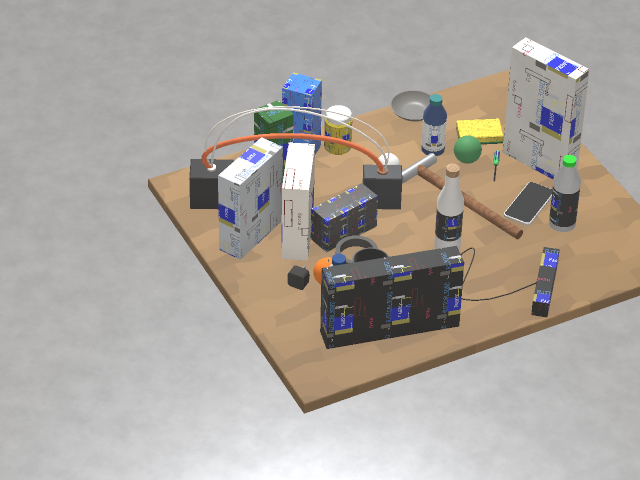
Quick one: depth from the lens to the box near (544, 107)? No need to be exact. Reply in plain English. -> Close to 522cm.
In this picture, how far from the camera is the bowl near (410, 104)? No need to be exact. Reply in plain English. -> It's about 553cm away.
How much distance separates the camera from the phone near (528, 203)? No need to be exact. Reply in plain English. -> It's about 525cm away.
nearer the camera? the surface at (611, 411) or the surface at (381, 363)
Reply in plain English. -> The surface at (381, 363) is the nearer one.
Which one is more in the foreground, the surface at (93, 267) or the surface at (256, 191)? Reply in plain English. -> Should be the surface at (256, 191).
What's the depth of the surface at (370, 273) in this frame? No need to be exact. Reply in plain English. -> It's 479cm away.
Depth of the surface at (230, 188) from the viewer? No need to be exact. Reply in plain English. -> About 498cm.
